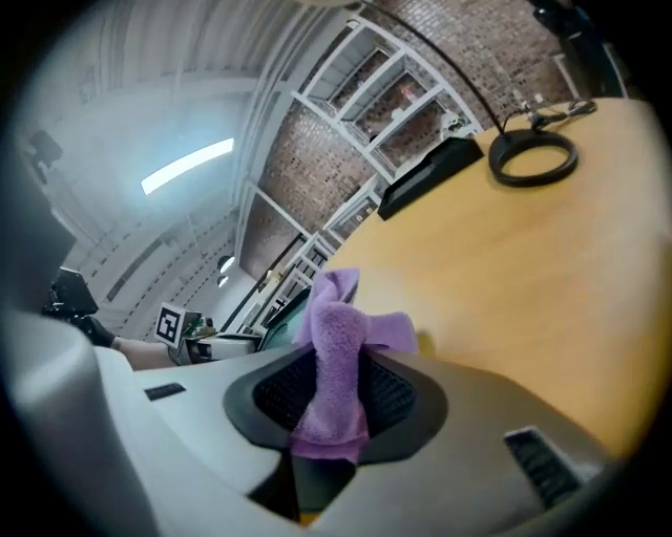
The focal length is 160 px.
Do you have the cloth in sight? (yes/no)
Answer:
Yes.
